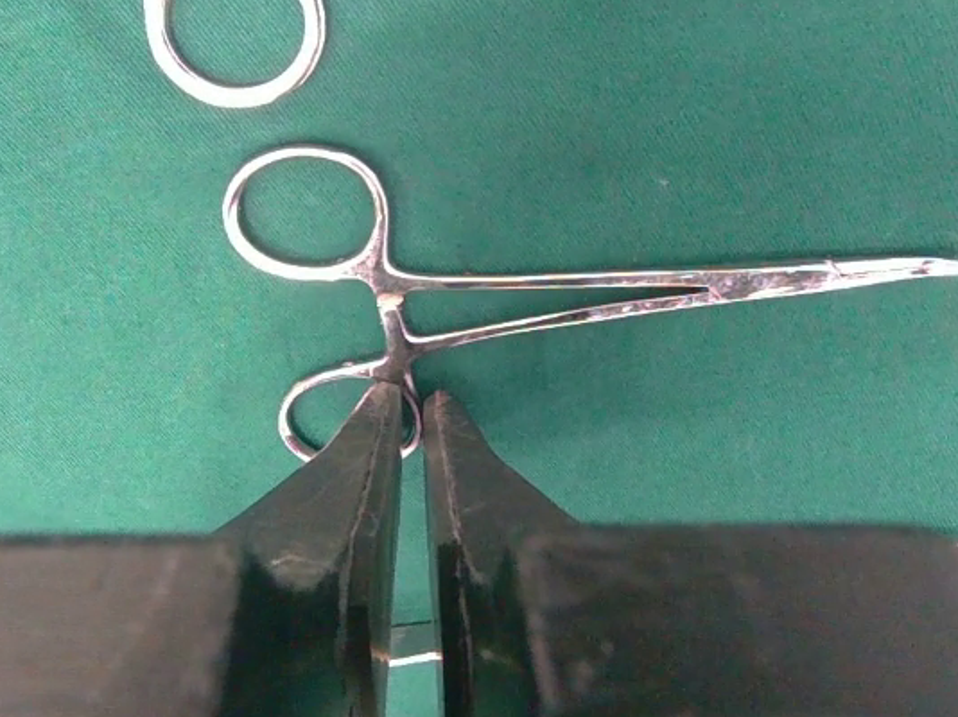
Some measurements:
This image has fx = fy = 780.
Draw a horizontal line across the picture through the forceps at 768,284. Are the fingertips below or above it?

below

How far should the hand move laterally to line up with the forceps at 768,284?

0.063 m right

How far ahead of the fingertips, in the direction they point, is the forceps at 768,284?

0.008 m

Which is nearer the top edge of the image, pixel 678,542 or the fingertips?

the fingertips

